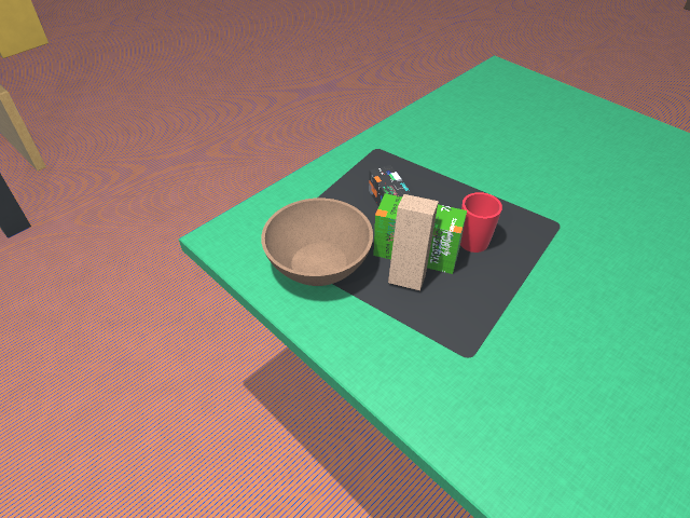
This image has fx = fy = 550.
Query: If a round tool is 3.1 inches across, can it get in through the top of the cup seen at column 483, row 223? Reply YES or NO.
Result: NO
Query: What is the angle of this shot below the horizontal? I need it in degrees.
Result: 47
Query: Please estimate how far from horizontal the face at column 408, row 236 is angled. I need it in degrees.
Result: 79
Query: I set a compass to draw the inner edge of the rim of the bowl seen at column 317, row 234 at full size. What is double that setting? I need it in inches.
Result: 5.7
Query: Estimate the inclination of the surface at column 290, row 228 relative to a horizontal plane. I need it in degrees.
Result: 59
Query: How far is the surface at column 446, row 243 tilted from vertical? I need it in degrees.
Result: 0
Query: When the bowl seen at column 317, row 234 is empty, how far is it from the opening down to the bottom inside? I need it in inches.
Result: 2.3
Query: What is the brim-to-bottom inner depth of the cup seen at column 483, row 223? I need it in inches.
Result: 2.6
